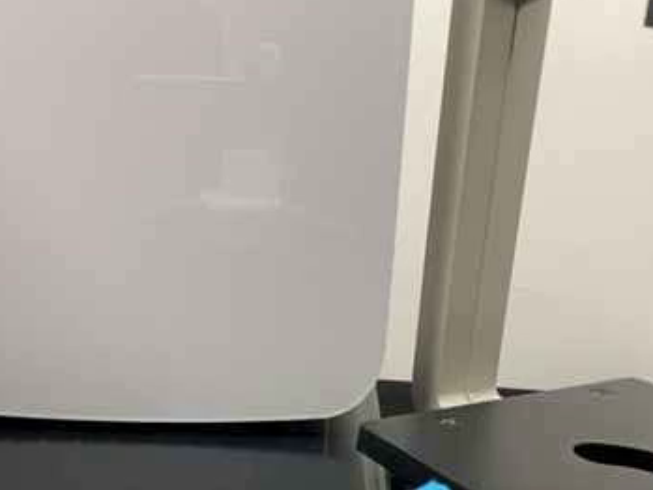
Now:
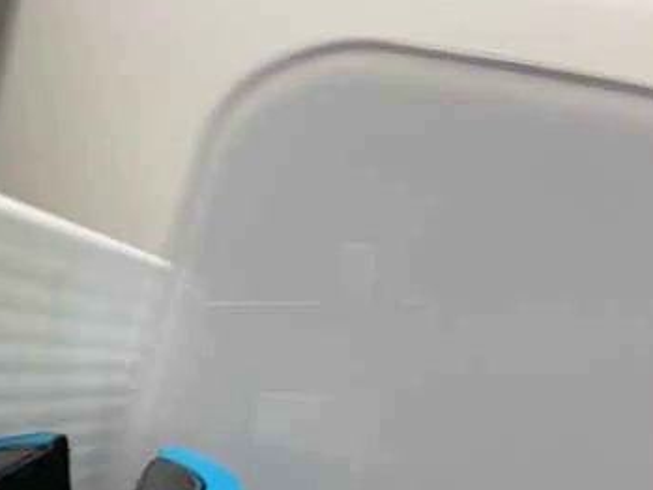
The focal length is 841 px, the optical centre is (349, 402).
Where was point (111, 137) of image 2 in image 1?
out of view
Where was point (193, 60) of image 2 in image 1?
out of view
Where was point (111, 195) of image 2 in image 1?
out of view
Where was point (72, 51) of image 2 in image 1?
out of view
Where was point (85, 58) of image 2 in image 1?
out of view
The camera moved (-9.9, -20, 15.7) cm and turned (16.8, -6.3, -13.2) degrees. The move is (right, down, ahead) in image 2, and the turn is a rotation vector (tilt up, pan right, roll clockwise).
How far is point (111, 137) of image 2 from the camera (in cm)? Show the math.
Same point in image 1: out of view, so can't triangulate
Depth ≈ 65.3 cm
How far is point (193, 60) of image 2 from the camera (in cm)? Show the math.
Same point in image 1: out of view, so can't triangulate
Depth ≈ 64.0 cm
